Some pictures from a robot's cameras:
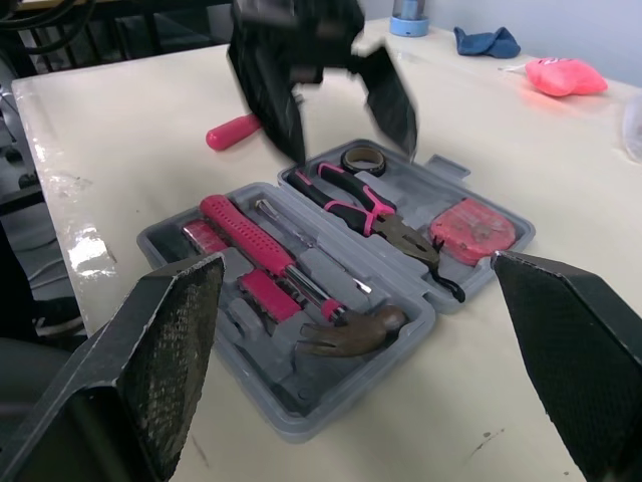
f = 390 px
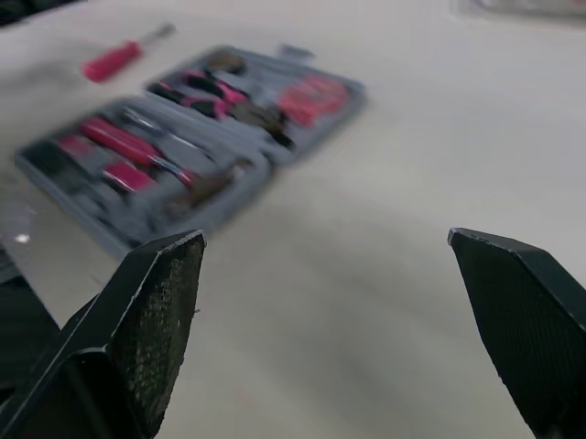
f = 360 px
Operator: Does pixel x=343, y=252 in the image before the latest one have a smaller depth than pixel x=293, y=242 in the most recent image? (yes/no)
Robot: no
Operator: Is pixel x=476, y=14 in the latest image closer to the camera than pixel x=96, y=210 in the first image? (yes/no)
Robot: no
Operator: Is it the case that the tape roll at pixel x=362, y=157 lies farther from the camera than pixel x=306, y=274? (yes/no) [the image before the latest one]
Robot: yes
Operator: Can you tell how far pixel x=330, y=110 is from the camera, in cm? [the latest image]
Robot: 29 centimetres
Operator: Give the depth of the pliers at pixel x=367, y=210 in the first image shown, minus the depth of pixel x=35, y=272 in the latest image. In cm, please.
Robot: 8 centimetres
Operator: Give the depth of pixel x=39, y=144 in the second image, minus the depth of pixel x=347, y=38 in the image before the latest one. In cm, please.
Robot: 9 centimetres
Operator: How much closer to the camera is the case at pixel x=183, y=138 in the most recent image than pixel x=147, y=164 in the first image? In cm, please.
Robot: 10 centimetres
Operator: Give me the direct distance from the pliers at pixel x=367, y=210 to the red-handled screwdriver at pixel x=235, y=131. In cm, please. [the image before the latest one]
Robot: 19 centimetres
